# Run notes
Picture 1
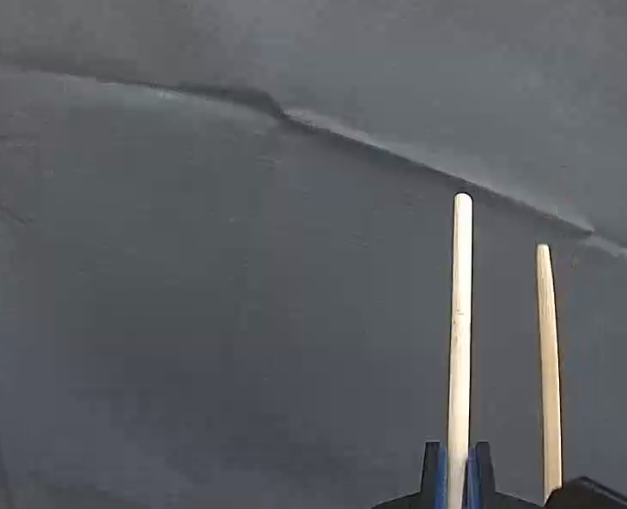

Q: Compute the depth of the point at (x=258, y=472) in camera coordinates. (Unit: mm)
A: 333 mm
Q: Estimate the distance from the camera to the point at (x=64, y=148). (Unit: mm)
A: 256 mm
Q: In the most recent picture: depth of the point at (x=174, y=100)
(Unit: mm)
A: 258 mm
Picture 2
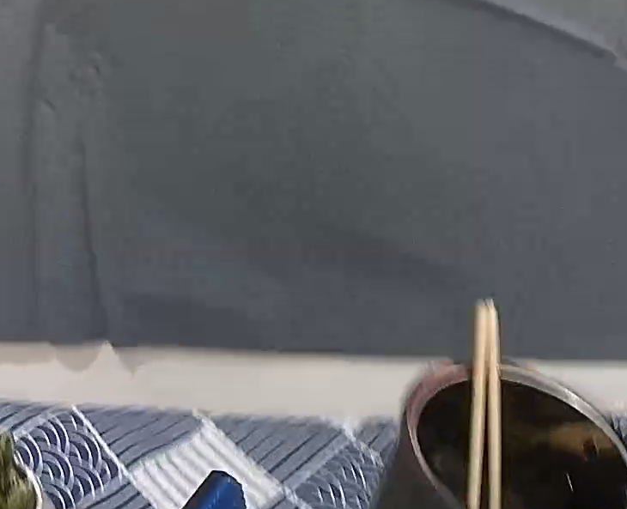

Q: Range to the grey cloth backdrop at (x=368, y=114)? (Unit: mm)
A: 354 mm
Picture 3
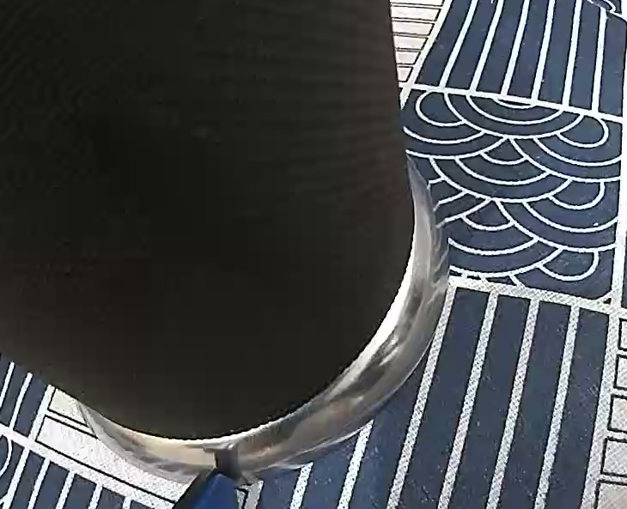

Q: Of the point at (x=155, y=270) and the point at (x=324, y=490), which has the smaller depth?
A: the point at (x=155, y=270)
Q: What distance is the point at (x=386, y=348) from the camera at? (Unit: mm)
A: 120 mm
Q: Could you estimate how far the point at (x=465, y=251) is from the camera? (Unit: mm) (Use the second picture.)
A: 418 mm
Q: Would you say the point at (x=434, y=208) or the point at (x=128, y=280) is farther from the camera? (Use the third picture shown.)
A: the point at (x=434, y=208)
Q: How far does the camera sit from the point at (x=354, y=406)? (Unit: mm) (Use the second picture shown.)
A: 483 mm
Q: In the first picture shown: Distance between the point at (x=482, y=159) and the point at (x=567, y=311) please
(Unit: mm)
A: 127 mm
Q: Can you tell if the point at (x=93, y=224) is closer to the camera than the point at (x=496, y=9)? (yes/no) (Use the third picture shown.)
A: yes
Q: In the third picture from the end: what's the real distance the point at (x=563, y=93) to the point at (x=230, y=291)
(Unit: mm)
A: 225 mm
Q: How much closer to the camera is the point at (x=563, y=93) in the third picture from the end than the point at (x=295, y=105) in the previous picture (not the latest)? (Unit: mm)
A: 63 mm
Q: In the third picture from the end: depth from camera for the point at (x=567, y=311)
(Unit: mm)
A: 329 mm
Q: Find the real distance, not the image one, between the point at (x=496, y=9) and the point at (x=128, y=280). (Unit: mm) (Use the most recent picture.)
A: 192 mm
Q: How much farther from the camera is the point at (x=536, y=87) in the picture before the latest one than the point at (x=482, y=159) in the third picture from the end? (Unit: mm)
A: 63 mm
